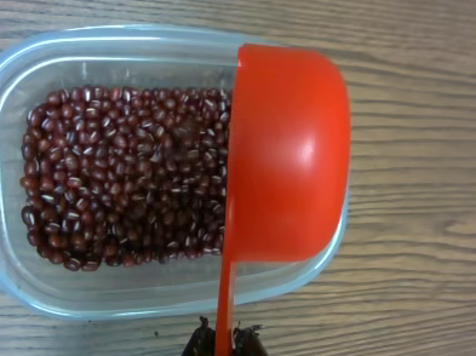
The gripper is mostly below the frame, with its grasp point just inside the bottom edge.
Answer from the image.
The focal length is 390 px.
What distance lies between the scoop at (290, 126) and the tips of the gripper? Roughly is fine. 6 centimeters
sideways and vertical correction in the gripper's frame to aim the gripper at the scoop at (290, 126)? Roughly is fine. 1 centimeter to the right and 5 centimeters up
